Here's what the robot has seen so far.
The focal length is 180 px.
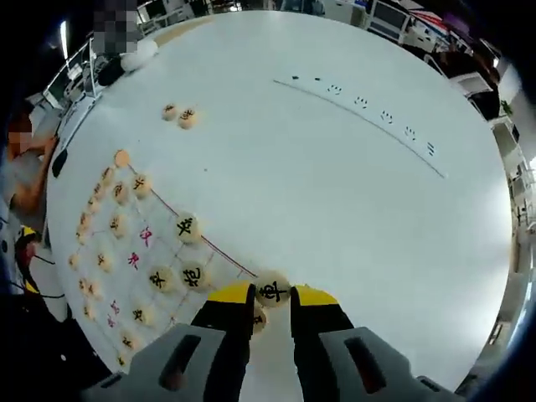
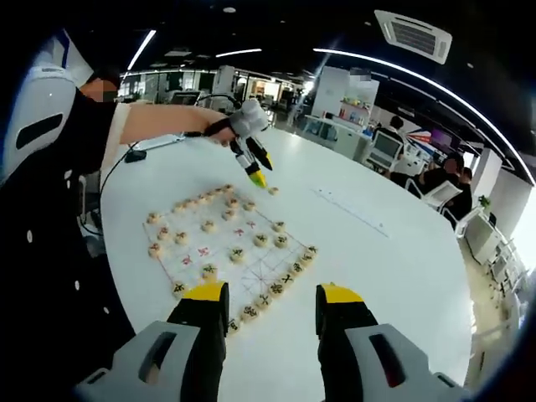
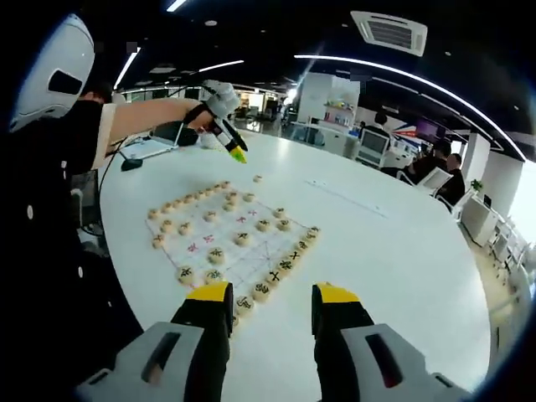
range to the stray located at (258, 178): 53.3 centimeters.
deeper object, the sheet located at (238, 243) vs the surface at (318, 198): The surface at (318, 198).
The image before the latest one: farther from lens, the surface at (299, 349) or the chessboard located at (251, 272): The chessboard located at (251, 272).
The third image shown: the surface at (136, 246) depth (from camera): 24.8 centimeters.
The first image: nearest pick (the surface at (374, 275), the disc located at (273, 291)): The disc located at (273, 291).
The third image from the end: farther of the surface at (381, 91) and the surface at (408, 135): The surface at (381, 91).
